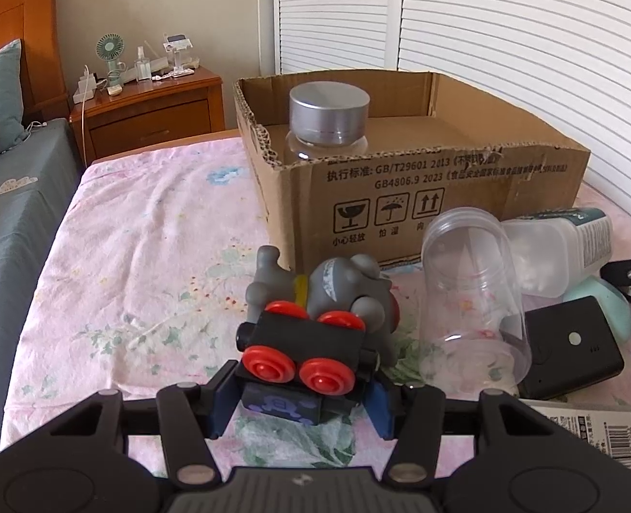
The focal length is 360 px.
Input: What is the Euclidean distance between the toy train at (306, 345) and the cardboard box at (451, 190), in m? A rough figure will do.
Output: 0.13 metres
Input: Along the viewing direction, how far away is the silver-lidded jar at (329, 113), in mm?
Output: 157 millimetres
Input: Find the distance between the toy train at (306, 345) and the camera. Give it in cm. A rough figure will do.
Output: 12 centimetres
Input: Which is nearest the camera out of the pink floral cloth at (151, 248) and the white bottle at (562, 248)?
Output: the white bottle
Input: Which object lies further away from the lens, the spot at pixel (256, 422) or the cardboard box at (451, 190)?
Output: the cardboard box at (451, 190)
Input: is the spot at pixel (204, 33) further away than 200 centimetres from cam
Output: no
